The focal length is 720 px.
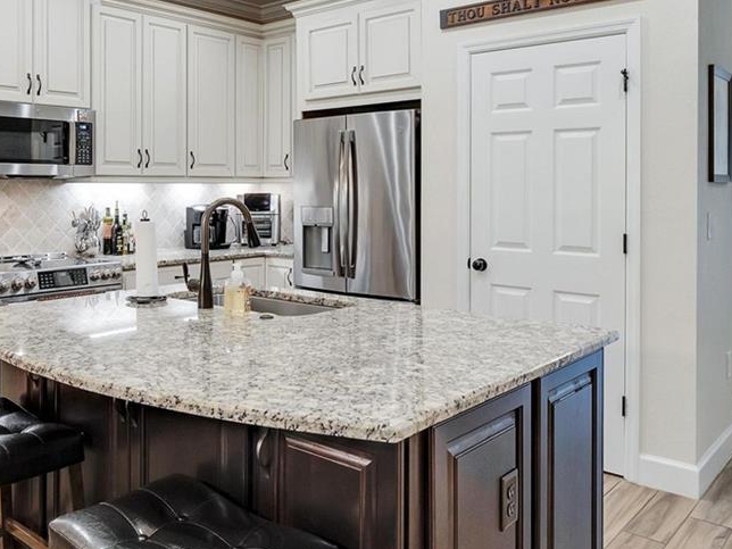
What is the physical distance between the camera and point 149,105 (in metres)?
4.45

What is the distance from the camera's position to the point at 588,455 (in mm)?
2208

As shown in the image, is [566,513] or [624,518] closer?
[566,513]

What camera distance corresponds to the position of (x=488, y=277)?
12.6ft

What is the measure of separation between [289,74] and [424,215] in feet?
5.91

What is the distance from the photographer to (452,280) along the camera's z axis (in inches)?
155

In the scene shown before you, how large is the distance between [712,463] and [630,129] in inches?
61.9

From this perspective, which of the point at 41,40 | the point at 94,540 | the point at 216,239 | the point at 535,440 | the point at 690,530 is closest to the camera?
the point at 94,540

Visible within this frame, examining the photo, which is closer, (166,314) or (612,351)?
(166,314)

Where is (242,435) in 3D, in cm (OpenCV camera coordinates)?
(-30, 37, 171)

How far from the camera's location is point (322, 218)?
4.38 metres

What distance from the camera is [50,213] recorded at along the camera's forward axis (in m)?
4.24

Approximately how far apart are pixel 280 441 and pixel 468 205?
2.45 metres

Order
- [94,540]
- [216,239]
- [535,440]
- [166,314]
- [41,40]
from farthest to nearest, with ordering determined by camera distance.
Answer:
1. [216,239]
2. [41,40]
3. [166,314]
4. [535,440]
5. [94,540]

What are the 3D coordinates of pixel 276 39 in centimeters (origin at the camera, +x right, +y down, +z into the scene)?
(-69, -178, 515)

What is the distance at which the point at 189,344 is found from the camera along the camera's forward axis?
1918mm

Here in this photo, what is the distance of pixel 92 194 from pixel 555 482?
352 cm

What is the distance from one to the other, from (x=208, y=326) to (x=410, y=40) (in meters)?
2.58

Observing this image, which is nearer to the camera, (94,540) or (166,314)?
(94,540)

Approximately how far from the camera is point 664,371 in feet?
11.3

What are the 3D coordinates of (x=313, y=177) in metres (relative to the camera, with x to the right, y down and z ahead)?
(-0.36, -0.62, 4.41)

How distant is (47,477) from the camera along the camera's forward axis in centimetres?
226

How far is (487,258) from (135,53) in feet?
8.27
